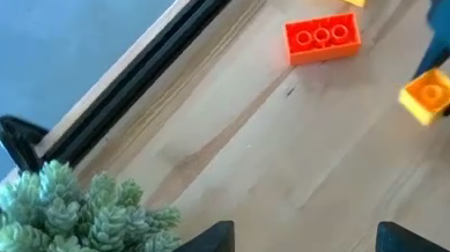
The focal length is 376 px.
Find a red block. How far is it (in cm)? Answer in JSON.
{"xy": [323, 37], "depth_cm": 34.0}
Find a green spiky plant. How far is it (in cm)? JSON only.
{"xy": [57, 236], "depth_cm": 21.4}
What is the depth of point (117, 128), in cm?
35.5
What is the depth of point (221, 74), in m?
0.357
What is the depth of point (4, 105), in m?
1.338
